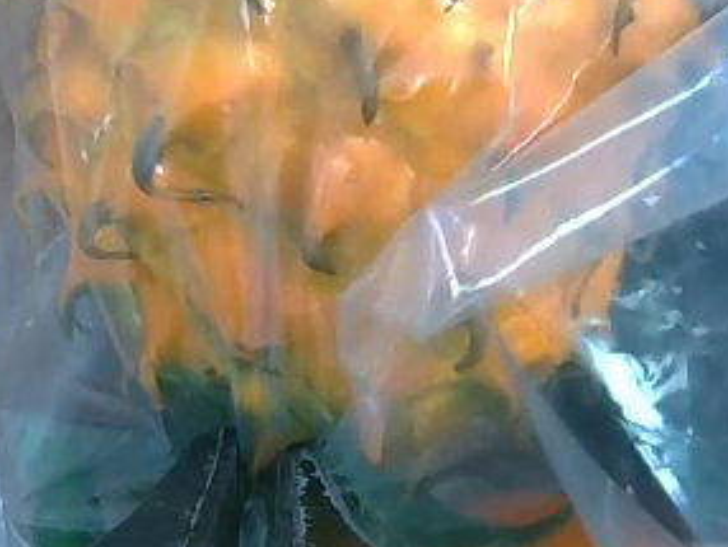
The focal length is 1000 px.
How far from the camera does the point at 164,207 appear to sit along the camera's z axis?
0.503ft

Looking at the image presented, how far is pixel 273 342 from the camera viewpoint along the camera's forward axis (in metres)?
0.150

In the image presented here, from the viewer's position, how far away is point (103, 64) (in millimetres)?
161

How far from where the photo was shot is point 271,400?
148mm

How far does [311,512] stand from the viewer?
0.361 feet

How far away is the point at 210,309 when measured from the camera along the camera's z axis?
14.9 cm

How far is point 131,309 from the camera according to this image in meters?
0.151

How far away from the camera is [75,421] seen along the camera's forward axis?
0.157 m
